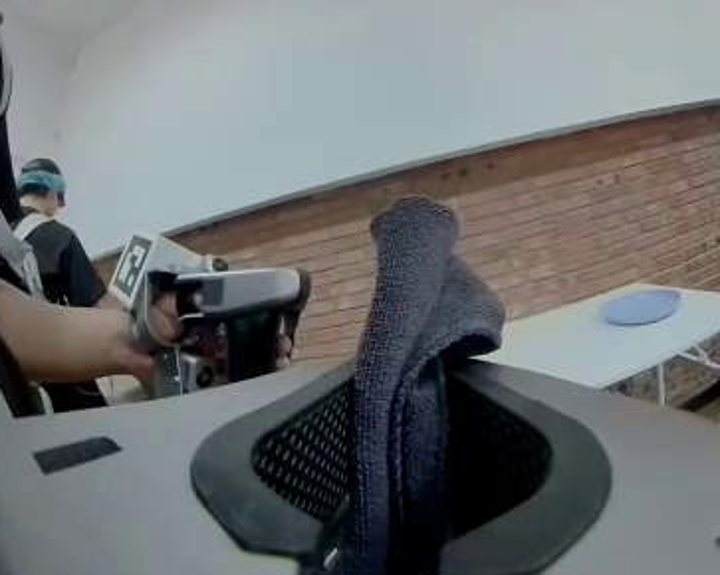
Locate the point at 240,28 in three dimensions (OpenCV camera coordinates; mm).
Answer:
(-602, -1135, 1021)

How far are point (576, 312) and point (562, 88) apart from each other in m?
0.844

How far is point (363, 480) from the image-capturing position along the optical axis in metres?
0.093

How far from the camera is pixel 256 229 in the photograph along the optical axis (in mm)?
1264

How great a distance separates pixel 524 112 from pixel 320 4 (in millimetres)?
994

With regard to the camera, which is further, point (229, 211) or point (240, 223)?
point (240, 223)

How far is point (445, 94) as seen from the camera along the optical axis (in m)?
0.887

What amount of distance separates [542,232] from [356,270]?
0.746 metres

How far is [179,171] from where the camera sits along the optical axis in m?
1.165

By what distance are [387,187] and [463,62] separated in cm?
57.1

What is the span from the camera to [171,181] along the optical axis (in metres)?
1.180

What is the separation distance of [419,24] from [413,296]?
1284mm

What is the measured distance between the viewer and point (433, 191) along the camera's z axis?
1.084m

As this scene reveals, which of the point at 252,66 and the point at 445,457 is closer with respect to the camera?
the point at 445,457

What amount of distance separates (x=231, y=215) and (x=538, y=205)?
121.8 centimetres

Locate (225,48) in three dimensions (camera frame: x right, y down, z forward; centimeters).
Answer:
(-66.6, -103.7, 105.0)

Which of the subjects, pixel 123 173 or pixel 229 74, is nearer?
pixel 229 74

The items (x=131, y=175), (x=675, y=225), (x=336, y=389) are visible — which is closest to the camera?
(x=336, y=389)

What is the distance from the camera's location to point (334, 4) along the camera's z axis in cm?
91.7

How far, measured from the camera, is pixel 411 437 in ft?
0.318

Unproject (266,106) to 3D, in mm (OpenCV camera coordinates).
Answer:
(-395, -696, 1036)

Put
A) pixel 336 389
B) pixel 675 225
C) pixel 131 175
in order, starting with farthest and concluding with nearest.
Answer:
pixel 131 175, pixel 675 225, pixel 336 389

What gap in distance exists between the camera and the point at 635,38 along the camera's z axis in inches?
25.69
